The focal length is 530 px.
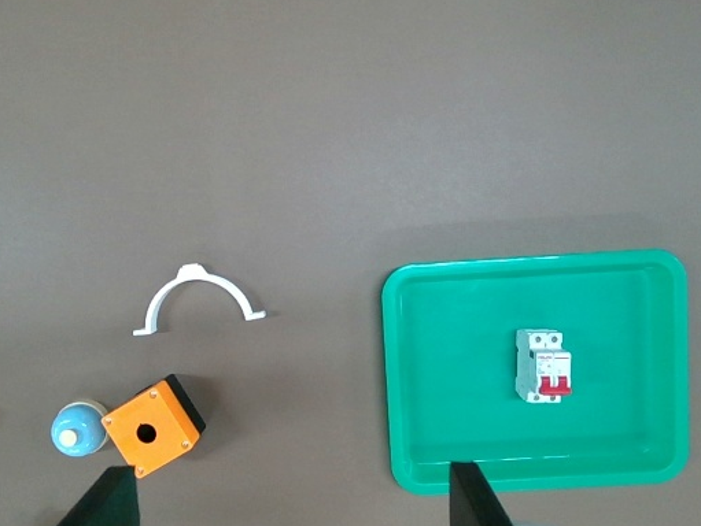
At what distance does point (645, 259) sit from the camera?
59.0cm

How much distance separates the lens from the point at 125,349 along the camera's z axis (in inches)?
24.08

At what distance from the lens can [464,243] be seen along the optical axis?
61.2 cm

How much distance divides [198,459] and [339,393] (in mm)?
188

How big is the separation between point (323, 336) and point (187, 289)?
0.167m

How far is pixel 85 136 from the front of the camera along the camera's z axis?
599 millimetres

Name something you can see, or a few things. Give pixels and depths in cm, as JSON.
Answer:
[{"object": "green tray", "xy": [435, 402], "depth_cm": 61.9}]

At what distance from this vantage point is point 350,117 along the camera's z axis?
60.3 cm

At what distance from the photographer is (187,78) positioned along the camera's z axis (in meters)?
0.598

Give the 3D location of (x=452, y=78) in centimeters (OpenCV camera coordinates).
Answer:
(11.3, -20.5, 60.2)

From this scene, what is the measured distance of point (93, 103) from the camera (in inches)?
23.53

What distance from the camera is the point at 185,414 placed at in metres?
0.578

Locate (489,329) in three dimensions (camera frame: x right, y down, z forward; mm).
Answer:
(159, 77, 616)

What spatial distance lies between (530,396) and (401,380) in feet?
0.452

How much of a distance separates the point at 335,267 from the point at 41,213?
348mm
